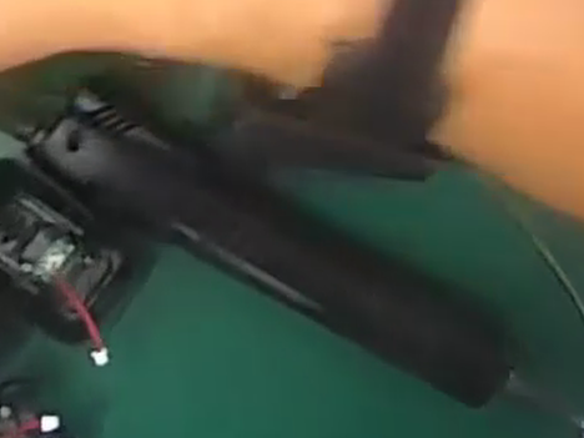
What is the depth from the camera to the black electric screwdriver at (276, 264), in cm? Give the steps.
Edges: (48, 126), (509, 378)
Actual span parallel to the image plane: about 19.4 cm
Span in pixels = sqrt((509 - 48)^2 + (378 - 126)^2) = 525 px
Focal length: about 1000 px
Distance from the camera = focal length * actual span / span in pixels = 1000 * 19.4 / 525 = 37.0 cm
